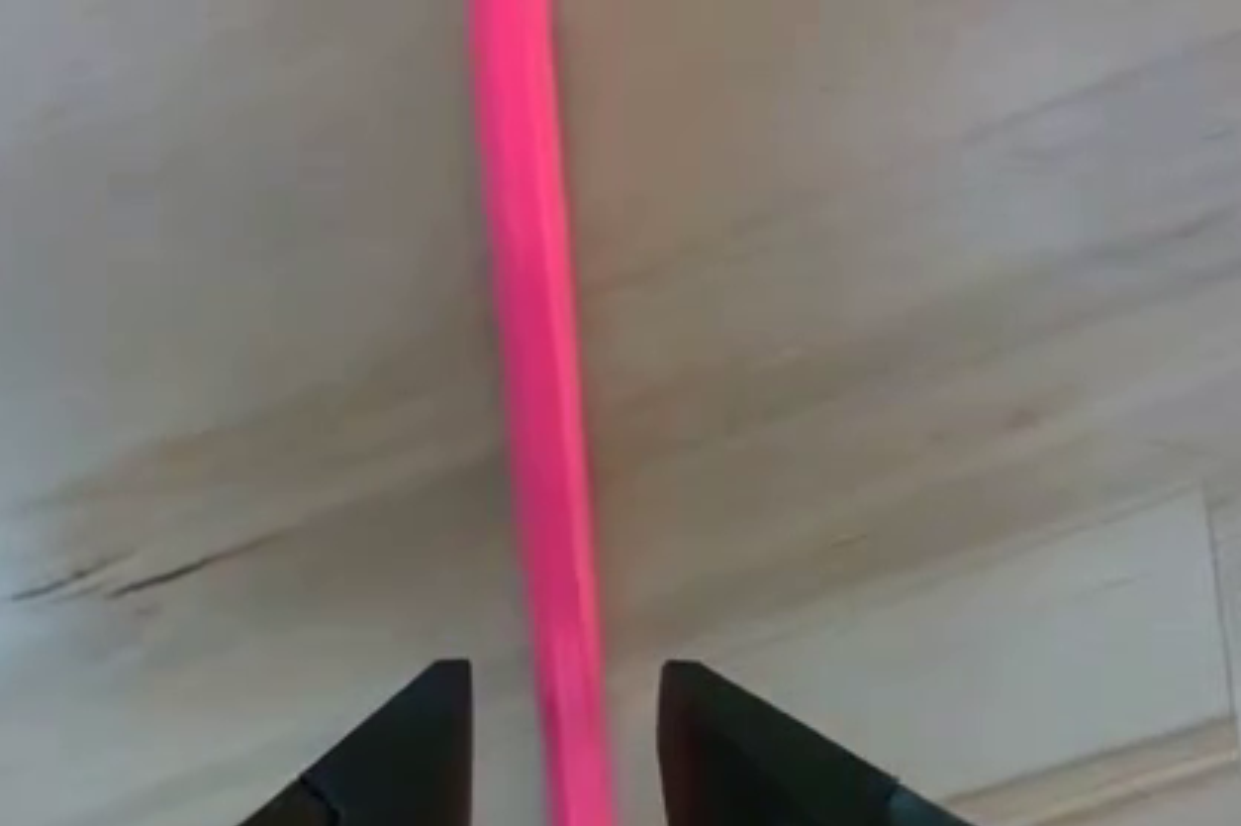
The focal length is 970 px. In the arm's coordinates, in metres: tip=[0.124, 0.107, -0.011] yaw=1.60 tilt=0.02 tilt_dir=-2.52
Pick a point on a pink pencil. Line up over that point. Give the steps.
Pink pencil: pixel (544, 506)
Going straight down, the gripper lands at: (578, 686)
Gap right in the image ≈ -0.004 m
Gap up in the image ≈ 0.022 m
Image right, in the arm's axes = (cos(yaw), sin(yaw)) = (cos(1.60), sin(1.60)) = (-0.029, 1.000)
Image up, in the arm's axes = (-sin(yaw), cos(yaw)) = (-1.000, -0.029)
Move = gap right × image right + gap up × image up = -0.004 × (-0.029, 1.000) + 0.022 × (-1.000, -0.029) = (-0.022, -0.005) m
Target = tip + move = (0.124, 0.107) + (-0.022, -0.005) = (0.102, 0.102) m
Distance to move = √((-0.022)² + (-0.005)²) = 0.023 m
Already lined up (within 0.02 m)? 0.023 ≥ 0.02, so no
